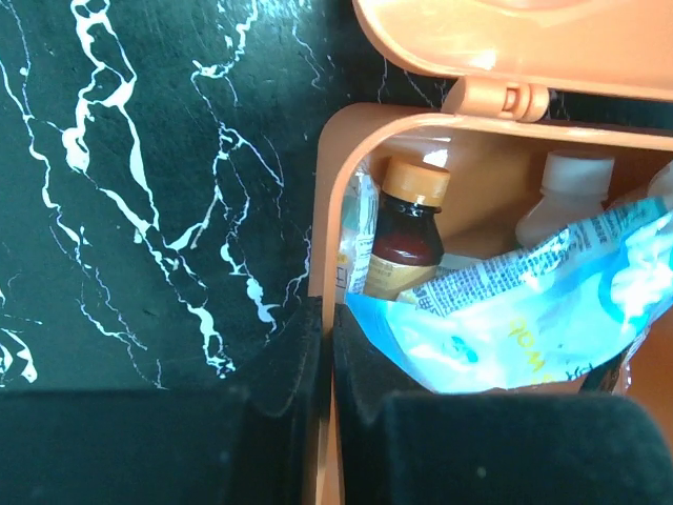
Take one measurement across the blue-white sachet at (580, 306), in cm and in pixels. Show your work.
True span ~ 5.0 cm
Edges: (557, 232), (598, 365)
Span in pixels = sqrt((598 - 557)**2 + (365 - 232)**2) = 139 px
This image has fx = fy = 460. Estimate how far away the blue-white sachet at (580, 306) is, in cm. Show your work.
Distance = focal length * true span / span in pixels = 460 * 5.0 / 139 = 16.5 cm
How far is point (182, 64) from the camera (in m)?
0.205
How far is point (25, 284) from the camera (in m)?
0.237
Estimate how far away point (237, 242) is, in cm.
23.9
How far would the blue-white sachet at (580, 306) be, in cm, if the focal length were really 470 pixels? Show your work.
Distance = focal length * true span / span in pixels = 470 * 5.0 / 139 = 16.9 cm
